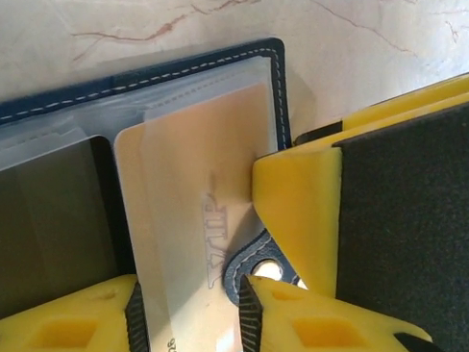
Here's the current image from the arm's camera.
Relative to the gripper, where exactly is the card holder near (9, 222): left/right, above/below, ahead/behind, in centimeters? 3.9 centimeters left, 2.5 centimeters up, 0.5 centimeters back
